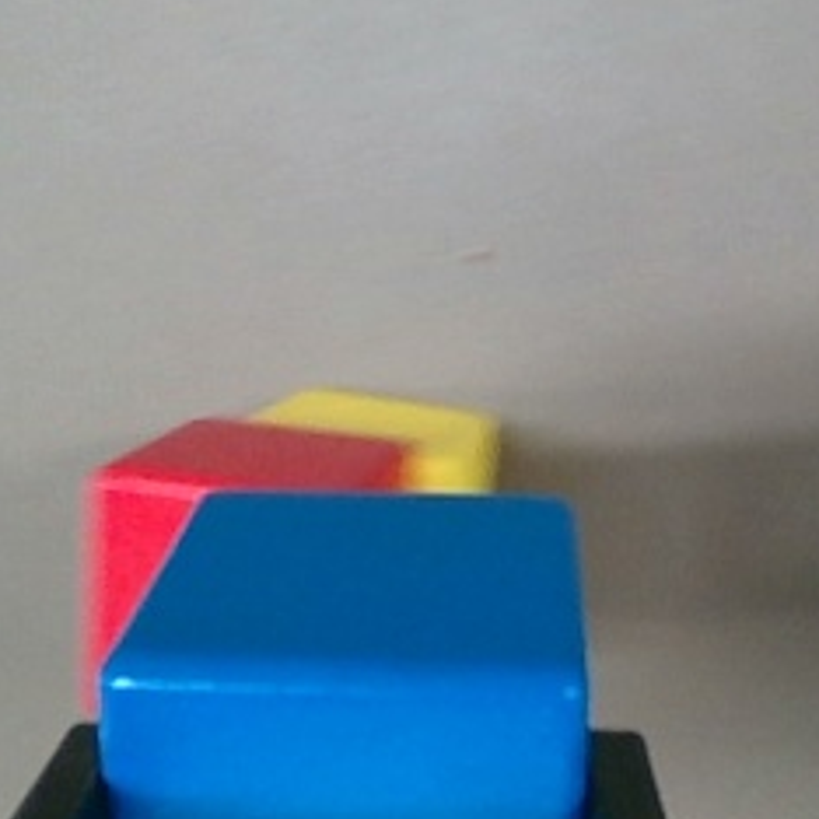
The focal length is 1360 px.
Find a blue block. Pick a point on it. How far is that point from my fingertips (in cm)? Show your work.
Where the fingertips would meet: pixel (364, 806), depth ≈ 16.4 cm
Blue block: pixel (344, 817), depth ≈ 14.0 cm
Ahead = object depth - fingertip depth = 14.0 - 16.4 = -2.4 cm
Right of the fingertips ≈ 0.0 cm
Down from the fingertips ≈ -0.7 cm
Distance = √(ahead² + right² + down²) = √((-2.4)² + 0.0² + (-0.7)²) = 2.5 cm
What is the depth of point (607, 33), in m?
0.313
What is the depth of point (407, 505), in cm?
17.8
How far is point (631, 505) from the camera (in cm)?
32.7
